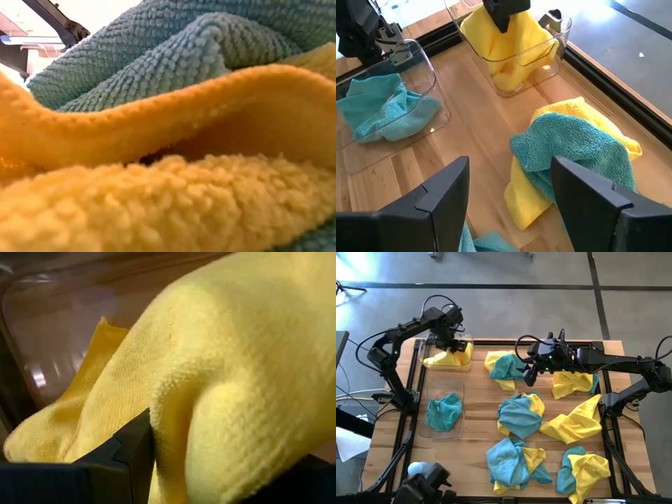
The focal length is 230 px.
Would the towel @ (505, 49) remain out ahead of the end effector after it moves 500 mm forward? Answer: No
